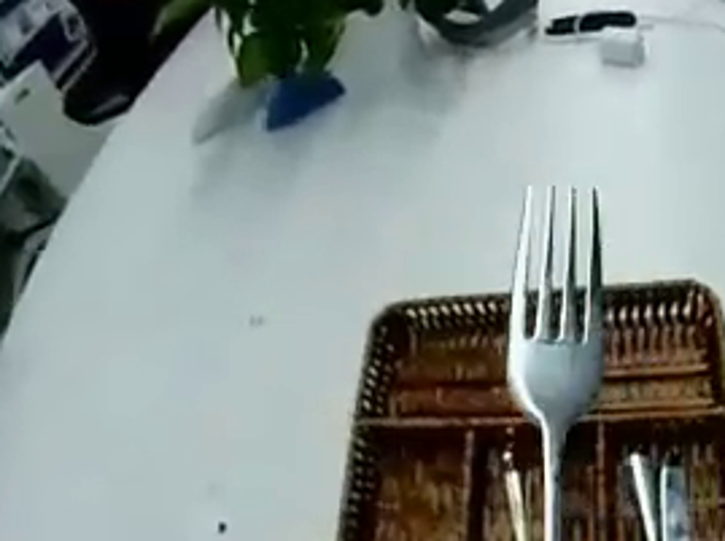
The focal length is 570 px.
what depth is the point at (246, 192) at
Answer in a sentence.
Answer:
Along the camera's viewing axis, the point at (246, 192) is 27.8 inches out.
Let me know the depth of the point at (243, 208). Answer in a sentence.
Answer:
The z-distance from the camera to the point at (243, 208) is 27.1 inches.
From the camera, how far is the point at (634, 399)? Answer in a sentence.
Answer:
The distance between the lens and the point at (634, 399) is 13.8 inches.
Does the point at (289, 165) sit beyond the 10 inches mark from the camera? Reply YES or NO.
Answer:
YES.
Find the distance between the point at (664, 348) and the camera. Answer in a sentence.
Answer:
The camera is separated from the point at (664, 348) by 14.2 inches.
